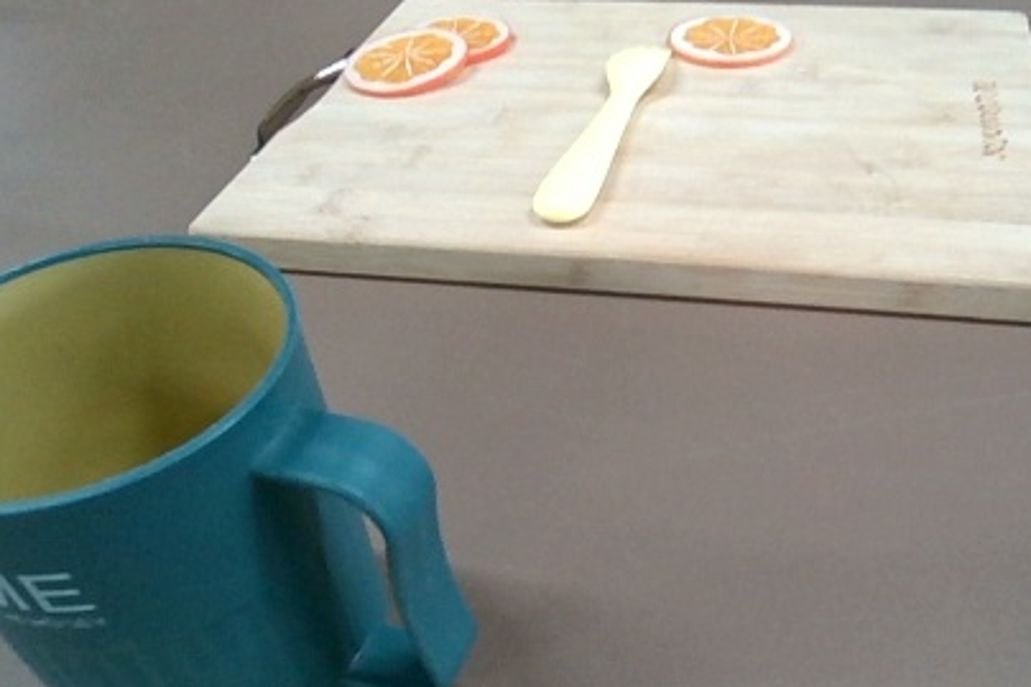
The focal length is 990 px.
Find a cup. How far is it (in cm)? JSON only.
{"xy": [103, 435], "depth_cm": 24.1}
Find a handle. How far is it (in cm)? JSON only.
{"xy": [358, 460], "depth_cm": 18.4}
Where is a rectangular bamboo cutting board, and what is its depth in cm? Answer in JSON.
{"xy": [881, 167], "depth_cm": 38.5}
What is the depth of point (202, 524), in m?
0.179
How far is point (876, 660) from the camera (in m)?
0.242
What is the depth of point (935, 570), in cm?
26.2
